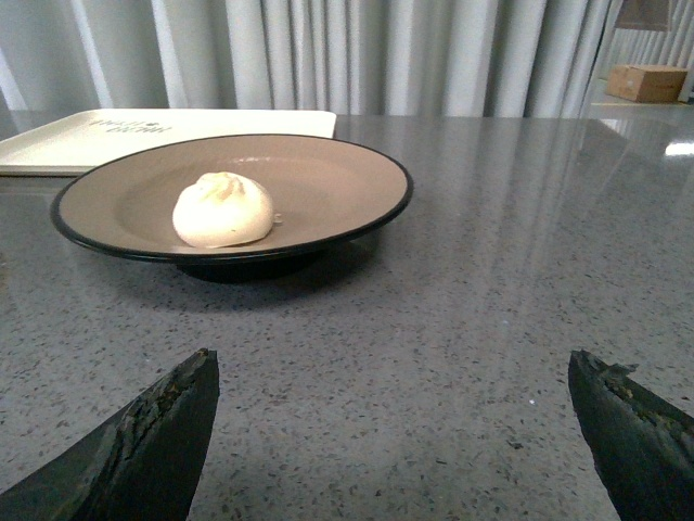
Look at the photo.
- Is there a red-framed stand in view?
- No
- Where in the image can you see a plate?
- (325,179)
